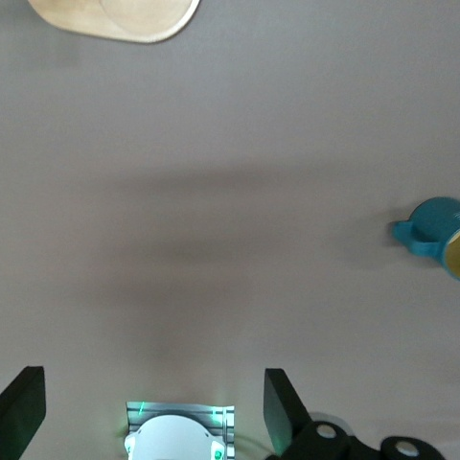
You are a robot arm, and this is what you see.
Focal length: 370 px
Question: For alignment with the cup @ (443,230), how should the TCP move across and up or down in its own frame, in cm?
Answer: Right 31.2 cm, up 4.4 cm.

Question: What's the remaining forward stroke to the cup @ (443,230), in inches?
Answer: 10.3 in.

